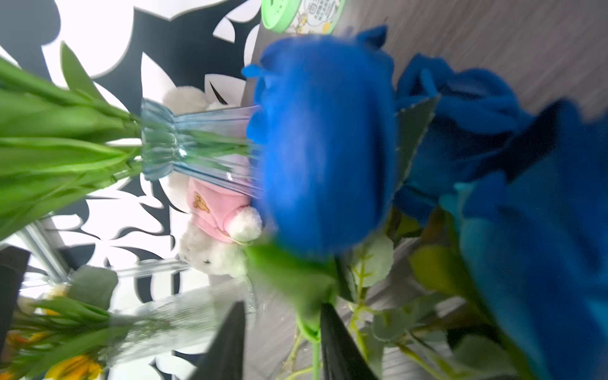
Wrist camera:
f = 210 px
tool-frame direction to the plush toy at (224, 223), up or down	down
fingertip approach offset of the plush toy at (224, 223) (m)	0.215
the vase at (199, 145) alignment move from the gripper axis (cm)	left 7.6; up 4.2
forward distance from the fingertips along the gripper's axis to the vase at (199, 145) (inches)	4.1
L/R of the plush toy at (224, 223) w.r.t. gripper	left
